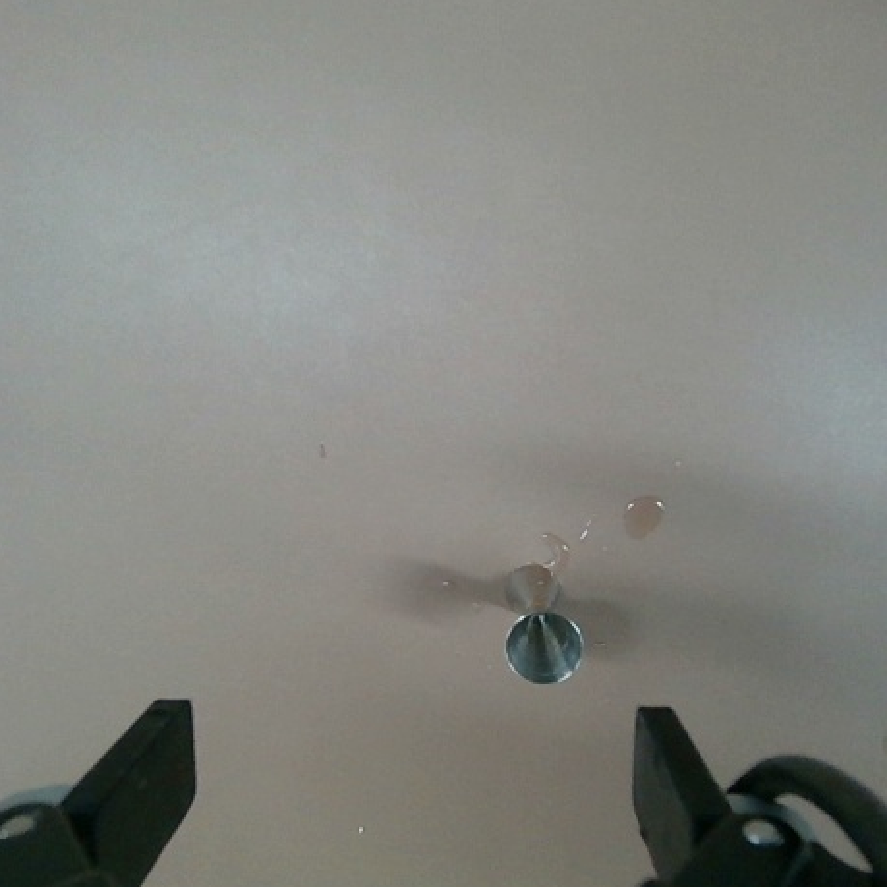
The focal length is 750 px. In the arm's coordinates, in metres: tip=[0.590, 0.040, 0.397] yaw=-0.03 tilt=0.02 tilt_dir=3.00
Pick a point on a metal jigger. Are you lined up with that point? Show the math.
Metal jigger: at (543, 646)
Going straight down, the gripper lands at: (461, 496)
Offset right in the picture: about 0.054 m
Offset up in the picture: about -0.083 m
Picture right, in the arm's axes = (cos(yaw), sin(yaw)) = (cos(-0.03), sin(-0.03)) = (1.000, -0.030)
Picture up, in the arm's axes = (-sin(yaw), cos(yaw)) = (0.030, 1.000)
Move = offset right * picture right + offset up * picture up = 0.054 * (1.000, -0.030) + (-0.083) * (0.030, 1.000) = (0.052, -0.085) m
Goal = tip + move = (0.590, 0.040) + (0.052, -0.085) = (0.642, -0.045) m
Distance to move = sqrt(0.052^2 + (-0.085)^2) = 0.100 m
Lined up (within 0.02 m)? 0.100 >= 0.02, so no
